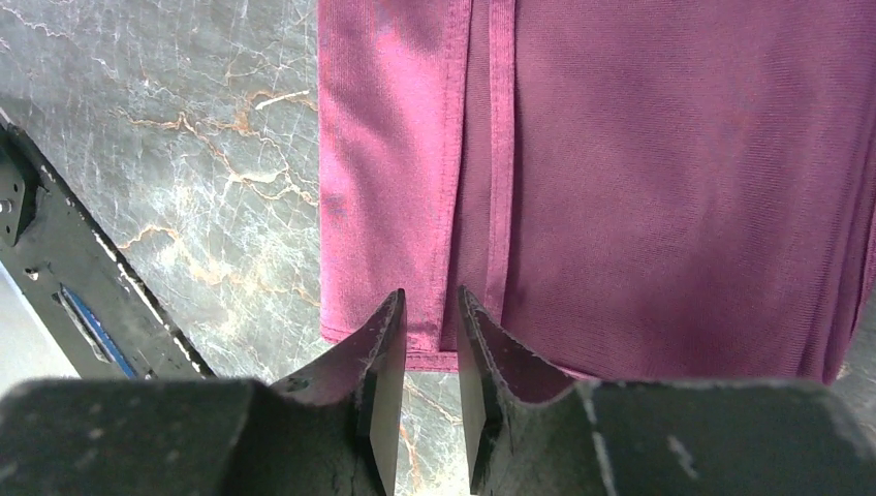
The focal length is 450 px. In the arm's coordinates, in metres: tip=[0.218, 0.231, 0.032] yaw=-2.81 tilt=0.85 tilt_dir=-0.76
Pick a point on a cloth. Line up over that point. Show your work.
Cloth: at (597, 159)
Going straight down, the gripper lands at: (454, 288)
Gap right in the picture ~ 0.048 m
Gap up in the picture ~ 0.046 m
Picture right, in the arm's axes = (cos(yaw), sin(yaw)) = (cos(-2.81), sin(-2.81)) = (-0.946, -0.326)
Picture up, in the arm's axes = (-sin(yaw), cos(yaw)) = (0.326, -0.946)
Move = gap right * picture right + gap up * picture up = 0.048 * (-0.946, -0.326) + 0.046 * (0.326, -0.946) = (-0.030, -0.059) m
New position = tip + move = (0.218, 0.231) + (-0.030, -0.059) = (0.188, 0.172) m
Distance to move = sqrt((-0.030)**2 + (-0.059)**2) = 0.066 m
Already lined up (within 0.02 m)? 0.066 >= 0.02, so no
